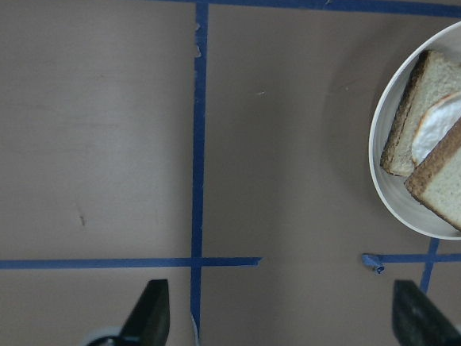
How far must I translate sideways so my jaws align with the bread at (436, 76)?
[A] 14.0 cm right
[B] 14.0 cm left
A
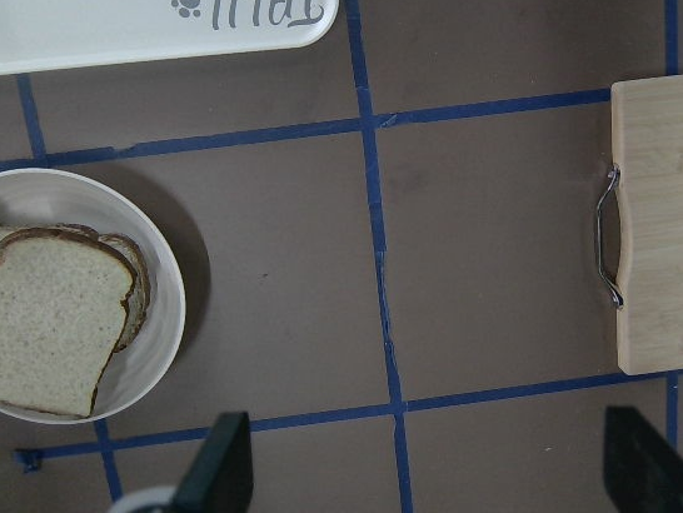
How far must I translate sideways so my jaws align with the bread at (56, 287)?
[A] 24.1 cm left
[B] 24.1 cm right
A
